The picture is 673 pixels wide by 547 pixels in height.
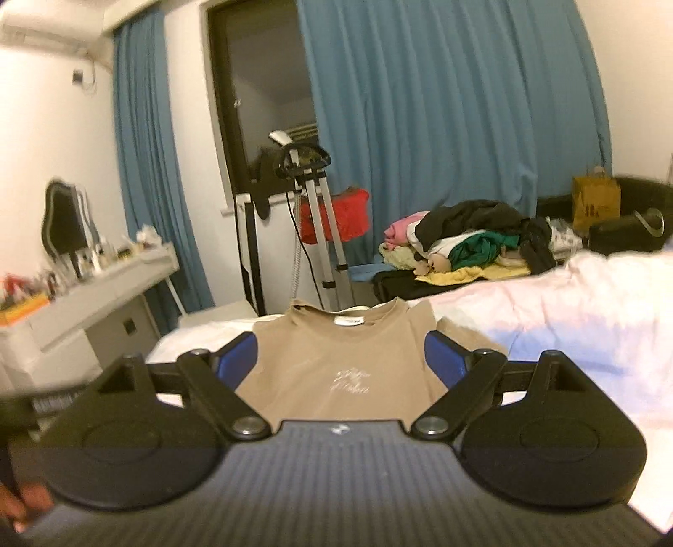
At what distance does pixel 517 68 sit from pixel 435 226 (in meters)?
0.915

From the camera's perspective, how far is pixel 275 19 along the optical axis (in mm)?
1486

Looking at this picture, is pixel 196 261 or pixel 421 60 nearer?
pixel 421 60

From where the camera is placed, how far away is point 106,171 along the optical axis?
158.8cm

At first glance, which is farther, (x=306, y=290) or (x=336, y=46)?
(x=306, y=290)

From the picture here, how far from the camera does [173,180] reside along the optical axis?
173.8 centimetres

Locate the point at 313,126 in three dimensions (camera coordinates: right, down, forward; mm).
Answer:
(-161, -795, 1687)

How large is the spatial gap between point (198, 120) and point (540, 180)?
1976 mm

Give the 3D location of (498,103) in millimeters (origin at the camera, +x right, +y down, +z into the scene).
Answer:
(742, -755, 1206)

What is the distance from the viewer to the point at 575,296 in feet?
1.485

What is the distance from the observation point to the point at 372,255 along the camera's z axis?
5.173 feet

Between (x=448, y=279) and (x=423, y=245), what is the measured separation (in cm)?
18.3

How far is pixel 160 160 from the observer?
1701 millimetres

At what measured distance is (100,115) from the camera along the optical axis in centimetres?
146.7

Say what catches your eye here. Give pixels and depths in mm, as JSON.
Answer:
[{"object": "dresser", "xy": [84, 294], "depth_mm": 1047}]

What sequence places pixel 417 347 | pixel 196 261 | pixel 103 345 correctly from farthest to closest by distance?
pixel 196 261
pixel 103 345
pixel 417 347

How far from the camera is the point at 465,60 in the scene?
3.884 ft

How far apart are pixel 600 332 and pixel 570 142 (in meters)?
1.302
